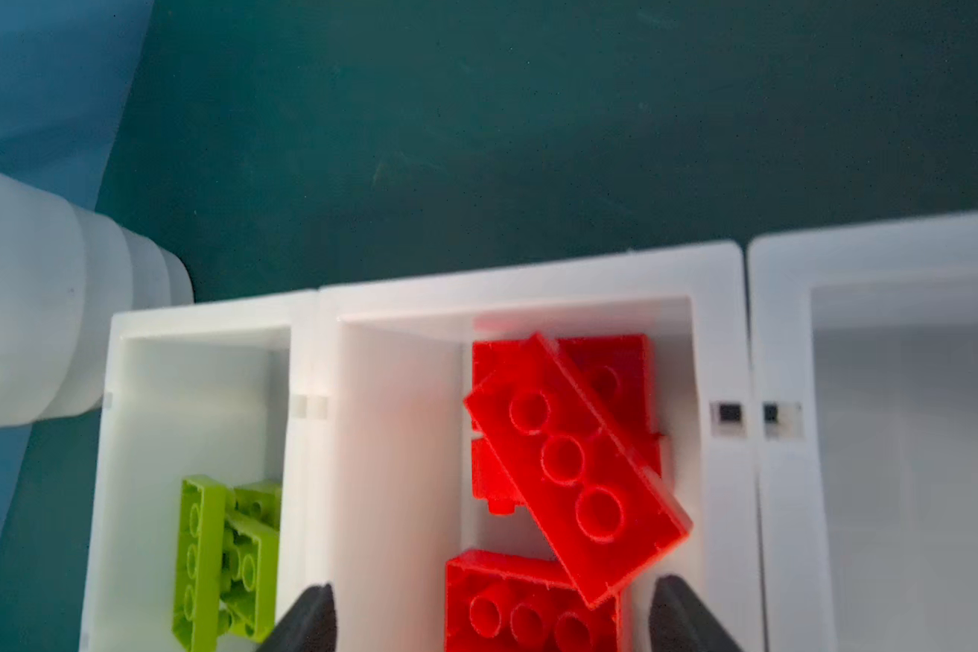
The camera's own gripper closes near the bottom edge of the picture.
Operator: Is the red legos at pixel (577,470) inside 38 mm of the manipulator's finger tips?
Robot: no
